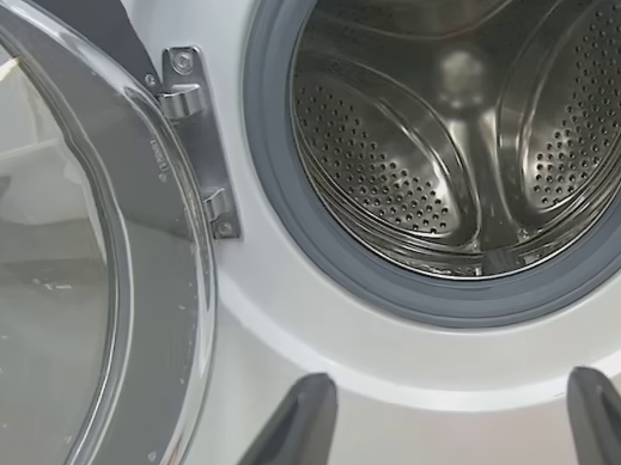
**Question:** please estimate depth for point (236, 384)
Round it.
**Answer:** 0.54 m

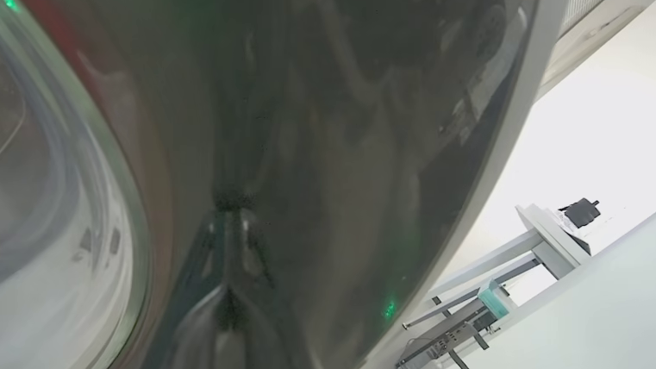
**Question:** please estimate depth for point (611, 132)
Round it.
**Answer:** 2.29 m

